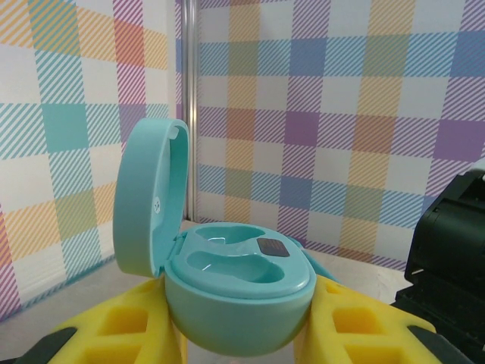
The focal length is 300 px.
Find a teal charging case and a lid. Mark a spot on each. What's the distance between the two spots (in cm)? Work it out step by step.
Teal charging case: at (238, 318), depth ~ 6.9 cm
Lid: at (154, 167), depth ~ 7.5 cm
Gap across the image ~ 4.1 cm
Depth gap = 7.5 - 6.9 = 0.6 cm
Total distance = sqrt(gap across the image**2 + depth gap**2) = sqrt(4.1**2 + 0.6**2) = 4.1 cm
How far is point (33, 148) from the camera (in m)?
0.515
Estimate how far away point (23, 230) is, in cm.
51.5
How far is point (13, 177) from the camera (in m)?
0.490
